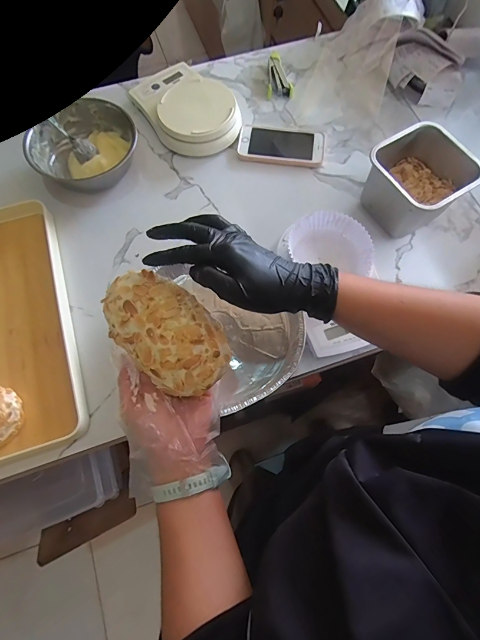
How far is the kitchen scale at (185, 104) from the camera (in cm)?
57.2
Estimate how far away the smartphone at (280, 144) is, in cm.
56.1
